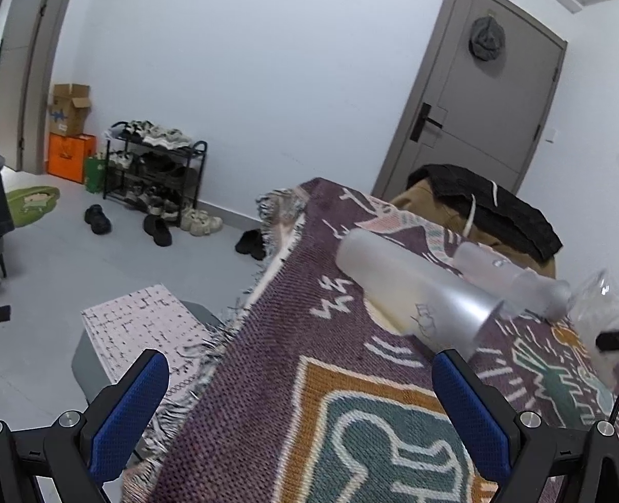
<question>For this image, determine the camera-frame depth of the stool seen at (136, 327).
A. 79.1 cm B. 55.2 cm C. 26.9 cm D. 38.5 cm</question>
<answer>B</answer>
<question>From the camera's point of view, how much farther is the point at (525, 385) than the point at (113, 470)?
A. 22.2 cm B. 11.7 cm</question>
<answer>A</answer>
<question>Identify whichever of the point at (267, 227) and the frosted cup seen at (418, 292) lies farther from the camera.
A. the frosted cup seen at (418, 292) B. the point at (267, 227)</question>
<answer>B</answer>
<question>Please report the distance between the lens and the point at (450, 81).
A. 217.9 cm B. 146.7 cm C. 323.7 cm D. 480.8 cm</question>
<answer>B</answer>
